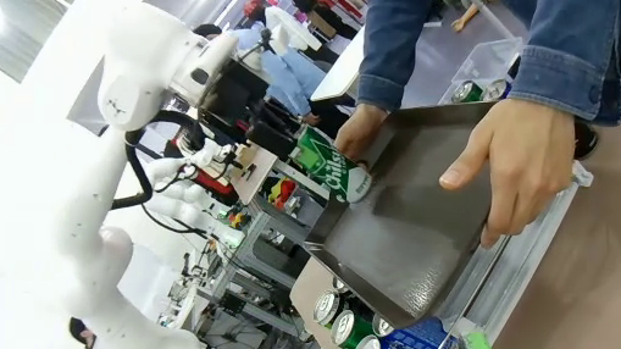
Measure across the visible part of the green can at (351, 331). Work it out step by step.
Actual size ~ 4.4 cm
Edge pixels: (342, 347), (359, 319)
Size in the image = sqrt((359 - 342)**2 + (347 - 319)**2) = 33 px
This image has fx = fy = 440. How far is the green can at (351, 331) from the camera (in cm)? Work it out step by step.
Depth = focal length * actual size / size in the image = 440 * 4.4 / 33 = 58.7 cm
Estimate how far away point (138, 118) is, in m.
0.536
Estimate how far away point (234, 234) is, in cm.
273.3
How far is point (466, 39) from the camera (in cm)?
337.8
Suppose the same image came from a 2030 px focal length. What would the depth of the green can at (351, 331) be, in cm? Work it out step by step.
Depth = focal length * actual size / size in the image = 2030 * 4.4 / 33 = 270.7 cm
